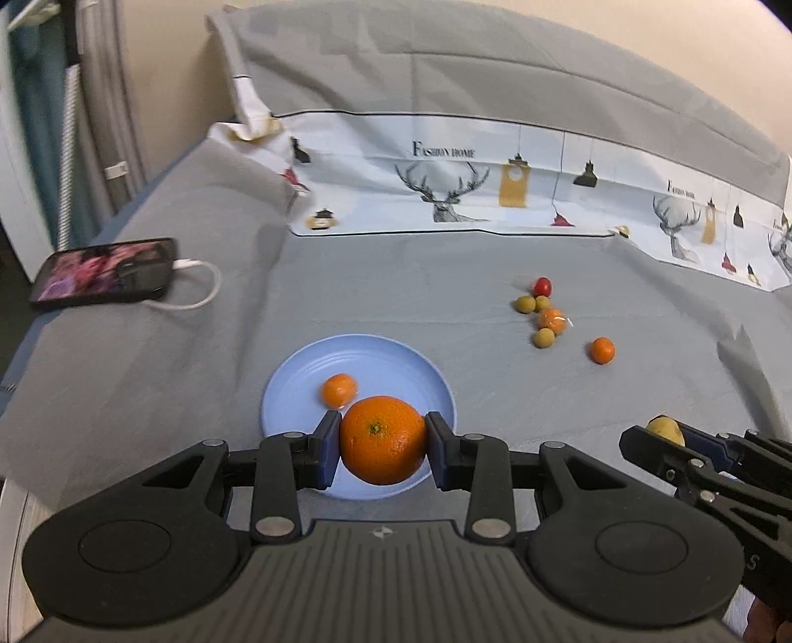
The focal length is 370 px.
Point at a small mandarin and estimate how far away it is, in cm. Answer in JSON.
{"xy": [339, 390], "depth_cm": 37.2}
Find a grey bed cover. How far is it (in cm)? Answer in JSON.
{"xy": [149, 356], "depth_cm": 25.5}
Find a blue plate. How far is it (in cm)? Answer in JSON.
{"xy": [396, 356], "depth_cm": 42.8}
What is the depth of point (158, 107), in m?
0.701
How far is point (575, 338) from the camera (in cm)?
49.2
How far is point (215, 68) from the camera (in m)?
0.652
